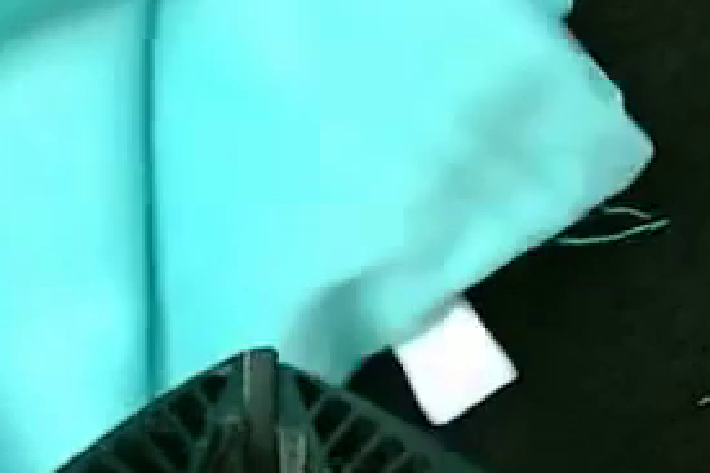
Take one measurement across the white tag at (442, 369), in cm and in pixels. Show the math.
True span ≈ 1.5 cm
Edges: (411, 391), (492, 336)
Apparent span = √((492 - 411)² + (391 - 336)²) = 98 px
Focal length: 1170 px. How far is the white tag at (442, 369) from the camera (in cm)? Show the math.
Distance = focal length · true span / apparent span = 1170 · 1.5 / 98 = 17.9 cm
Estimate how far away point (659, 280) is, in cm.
17.8
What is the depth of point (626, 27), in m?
0.164
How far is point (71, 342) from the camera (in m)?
0.164
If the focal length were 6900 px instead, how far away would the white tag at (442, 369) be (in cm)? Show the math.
Distance = focal length · true span / apparent span = 6900 · 1.5 / 98 = 105.6 cm
